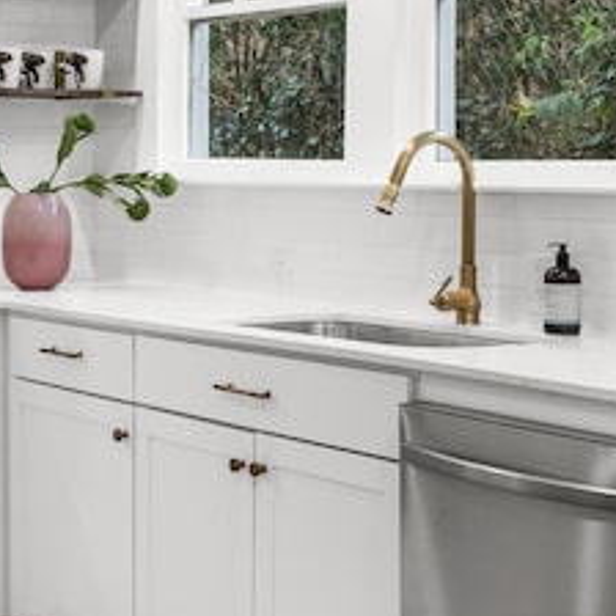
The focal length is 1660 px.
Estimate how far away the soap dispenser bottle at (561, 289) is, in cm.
347.1
